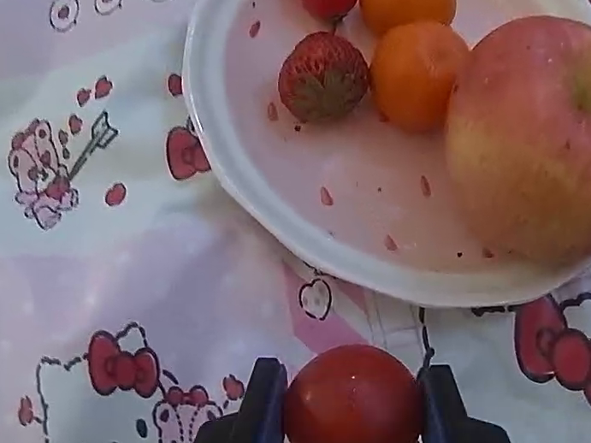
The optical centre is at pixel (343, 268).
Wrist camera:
Camera-frame coordinates of the larger red-yellow apple (x right, y down, z forward), in inches?

2.3, -1.3, 5.4

